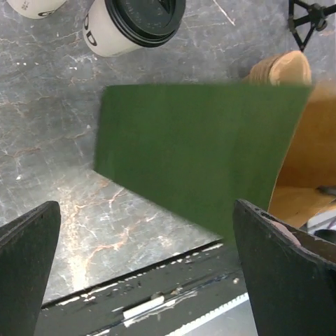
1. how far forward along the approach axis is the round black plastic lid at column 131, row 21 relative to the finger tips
0.215 m
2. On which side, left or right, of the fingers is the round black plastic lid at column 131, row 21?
left
